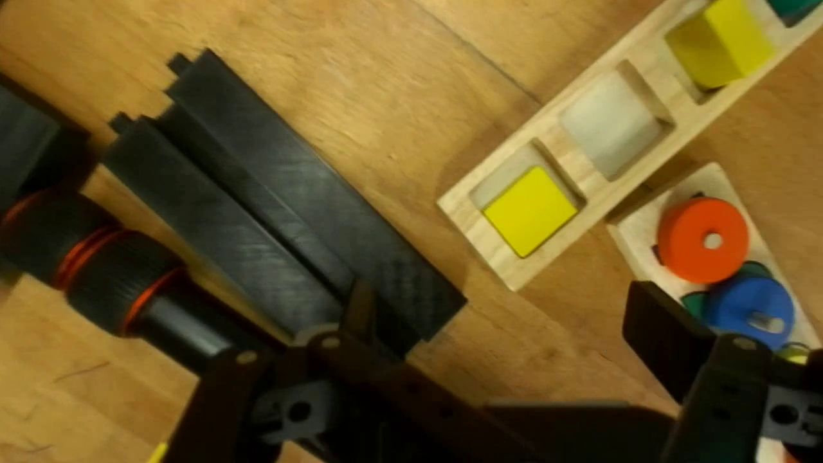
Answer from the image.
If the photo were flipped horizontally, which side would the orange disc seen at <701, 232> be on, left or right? left
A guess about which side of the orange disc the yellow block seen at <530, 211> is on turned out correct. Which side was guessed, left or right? left
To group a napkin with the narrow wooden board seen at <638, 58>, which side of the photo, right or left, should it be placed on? right
